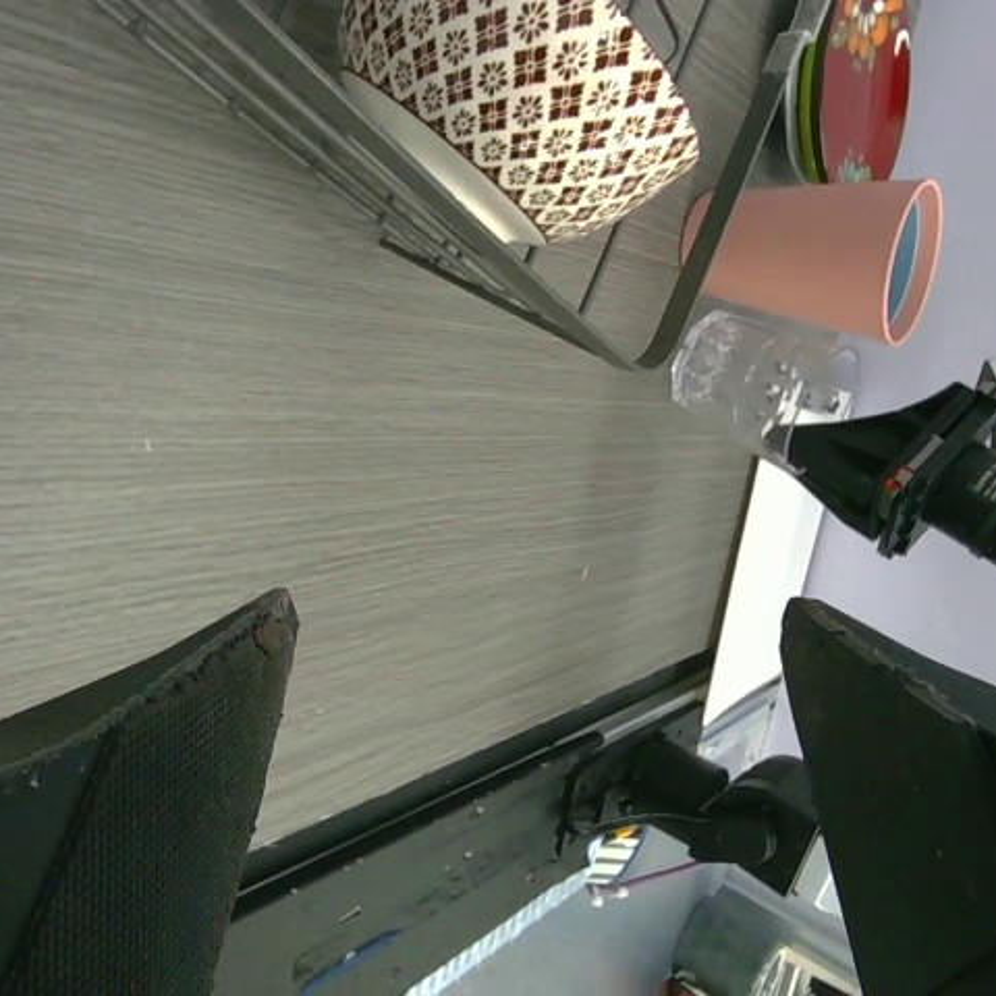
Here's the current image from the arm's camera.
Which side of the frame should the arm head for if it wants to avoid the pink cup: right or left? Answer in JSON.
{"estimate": "left"}
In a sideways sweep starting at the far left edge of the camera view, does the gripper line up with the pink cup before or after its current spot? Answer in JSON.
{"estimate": "after"}
